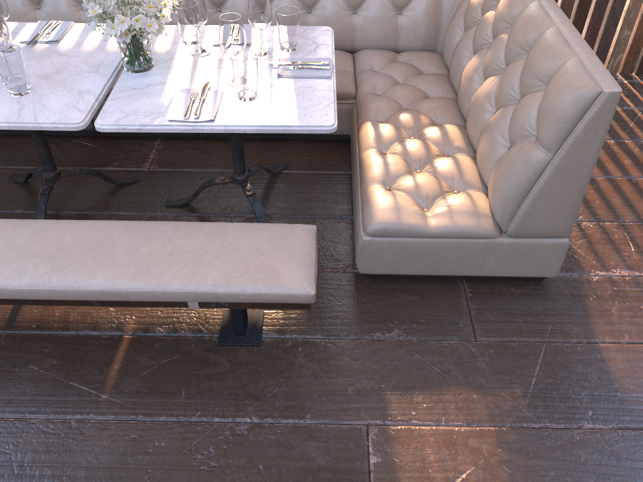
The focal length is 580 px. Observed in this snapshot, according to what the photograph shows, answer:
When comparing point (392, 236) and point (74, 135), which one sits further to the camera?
point (74, 135)

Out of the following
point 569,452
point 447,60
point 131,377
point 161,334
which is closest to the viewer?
point 569,452

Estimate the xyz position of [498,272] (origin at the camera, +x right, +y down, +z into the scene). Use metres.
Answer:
(0.67, 0.12, 2.22)

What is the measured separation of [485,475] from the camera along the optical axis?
1.75 metres

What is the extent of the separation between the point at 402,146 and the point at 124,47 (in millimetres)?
1146

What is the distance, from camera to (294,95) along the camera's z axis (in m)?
2.01

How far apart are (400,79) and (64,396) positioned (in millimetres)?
2033

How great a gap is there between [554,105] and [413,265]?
0.76 metres

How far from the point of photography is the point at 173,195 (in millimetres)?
2659

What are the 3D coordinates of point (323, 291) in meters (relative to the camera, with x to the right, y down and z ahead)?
(0.01, 0.19, 2.25)

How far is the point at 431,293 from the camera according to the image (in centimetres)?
225

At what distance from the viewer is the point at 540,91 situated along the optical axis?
196cm

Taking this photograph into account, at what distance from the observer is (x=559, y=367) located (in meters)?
2.02

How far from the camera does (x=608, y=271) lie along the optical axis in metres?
2.34

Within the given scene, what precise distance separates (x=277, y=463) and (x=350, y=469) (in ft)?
0.70

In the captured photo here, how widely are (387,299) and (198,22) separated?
1.25 m

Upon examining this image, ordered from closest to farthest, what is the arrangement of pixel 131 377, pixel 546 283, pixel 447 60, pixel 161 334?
pixel 131 377, pixel 161 334, pixel 546 283, pixel 447 60

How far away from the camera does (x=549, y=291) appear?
7.41 feet

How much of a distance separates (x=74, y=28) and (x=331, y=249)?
1.42 metres

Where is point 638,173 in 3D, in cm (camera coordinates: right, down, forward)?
(153, -33, 280)

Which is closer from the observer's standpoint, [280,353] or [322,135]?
[280,353]

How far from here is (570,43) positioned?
6.28 ft

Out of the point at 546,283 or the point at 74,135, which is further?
the point at 74,135
